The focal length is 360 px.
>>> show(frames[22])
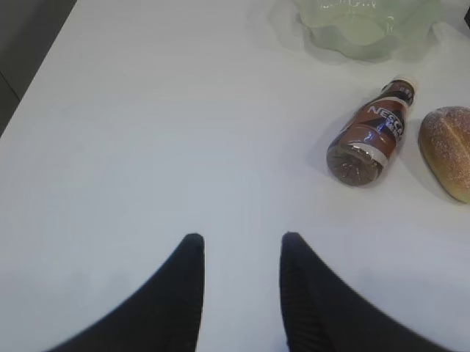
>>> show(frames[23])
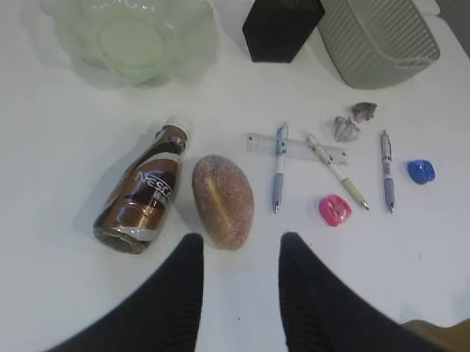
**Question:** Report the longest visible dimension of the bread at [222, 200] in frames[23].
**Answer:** 11.0cm

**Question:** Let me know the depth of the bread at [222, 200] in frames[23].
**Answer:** 38.4cm

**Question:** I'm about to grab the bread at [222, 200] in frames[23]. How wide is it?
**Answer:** 6.3cm

